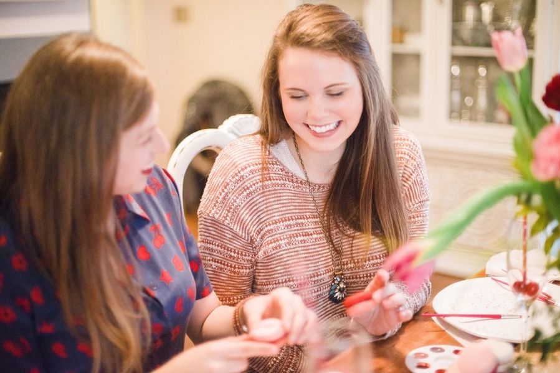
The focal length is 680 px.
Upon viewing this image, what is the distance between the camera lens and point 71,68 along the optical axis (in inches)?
38.9

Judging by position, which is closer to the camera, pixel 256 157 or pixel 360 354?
pixel 360 354

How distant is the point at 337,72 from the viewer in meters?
1.51

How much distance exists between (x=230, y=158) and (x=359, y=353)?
760mm

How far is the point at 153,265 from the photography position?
48.1 inches

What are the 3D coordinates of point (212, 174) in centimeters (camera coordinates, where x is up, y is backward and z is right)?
(3, -160, -16)

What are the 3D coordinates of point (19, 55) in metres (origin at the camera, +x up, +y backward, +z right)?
(0.56, -2.91, -1.12)

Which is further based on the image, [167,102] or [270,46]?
[167,102]

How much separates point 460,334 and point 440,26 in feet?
7.83

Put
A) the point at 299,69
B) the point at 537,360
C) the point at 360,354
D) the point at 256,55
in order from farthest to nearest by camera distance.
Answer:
the point at 256,55 > the point at 299,69 > the point at 537,360 > the point at 360,354

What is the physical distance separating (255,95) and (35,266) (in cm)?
317

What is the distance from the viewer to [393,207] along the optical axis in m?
1.58

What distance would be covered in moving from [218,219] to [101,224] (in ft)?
1.59

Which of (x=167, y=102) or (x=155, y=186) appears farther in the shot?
(x=167, y=102)

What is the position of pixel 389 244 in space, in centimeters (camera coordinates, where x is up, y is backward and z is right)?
(-13, -157, 25)

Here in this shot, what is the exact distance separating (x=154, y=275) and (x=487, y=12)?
2.64 m

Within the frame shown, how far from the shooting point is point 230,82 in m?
4.25

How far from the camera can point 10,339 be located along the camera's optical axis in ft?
3.50

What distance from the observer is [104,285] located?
106cm

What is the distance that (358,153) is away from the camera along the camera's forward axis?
1.66 meters

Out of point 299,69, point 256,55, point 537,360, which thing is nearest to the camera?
point 537,360

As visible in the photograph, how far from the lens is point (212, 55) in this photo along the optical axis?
14.3 ft

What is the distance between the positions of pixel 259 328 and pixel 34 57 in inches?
21.0
